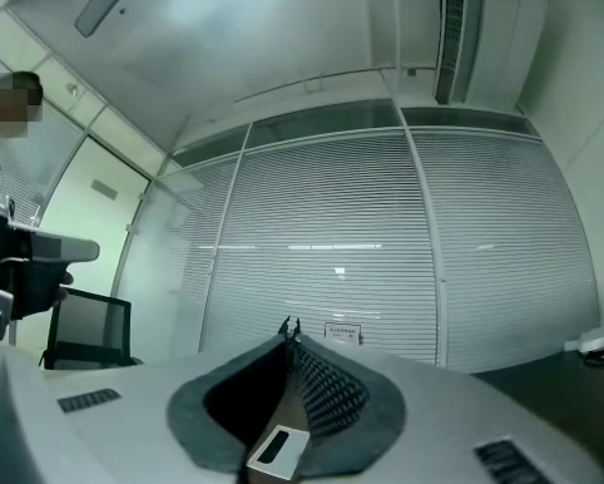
- the camera and point (392, 166) less than 200 cm apart? True or false?
= true
- Where along the depth axis is point (179, 307), counting from the camera (cm)? Just the number.
= 113
- Depth reading at point (177, 240) (cm)? Just the number.
= 136
- Tell me how far into the scene point (202, 159) sits, measured from the camera. Measure in cm. Just the number.
= 173
- Depth to point (188, 221), please. Measure in cm. Just the number.
= 140
- how far point (179, 307) from point (188, 221)
Measure in cm. Just the number.
= 70
- If I drew a straight line from point (177, 240) to point (257, 153), how long would it be (cm)? Just the number.
= 98
- Looking at this photo, what's the depth of point (257, 153) (cm)? Just the number.
= 146
